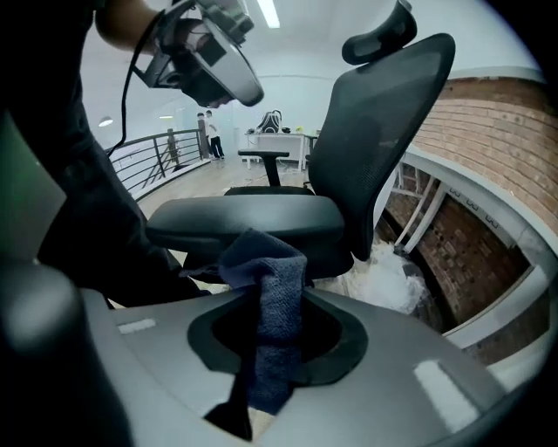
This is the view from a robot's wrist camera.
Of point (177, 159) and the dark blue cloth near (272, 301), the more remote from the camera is point (177, 159).
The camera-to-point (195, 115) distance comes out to 261 centimeters.
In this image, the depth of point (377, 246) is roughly 89 centimeters.
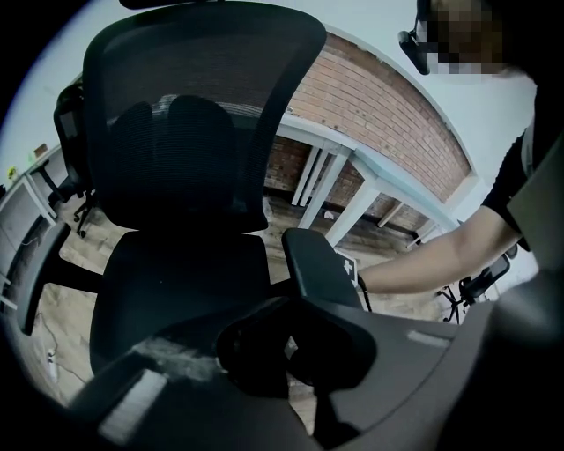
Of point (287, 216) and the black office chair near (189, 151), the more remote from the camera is point (287, 216).
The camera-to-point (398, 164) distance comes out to 96 centimeters.
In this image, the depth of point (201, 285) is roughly 26 centimeters.
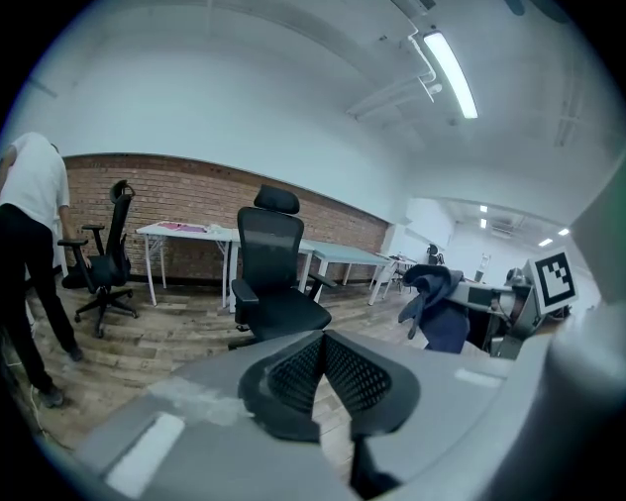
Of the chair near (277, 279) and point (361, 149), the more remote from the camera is point (361, 149).
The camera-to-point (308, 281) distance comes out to 231 centimeters.
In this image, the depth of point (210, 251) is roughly 153 centimeters.
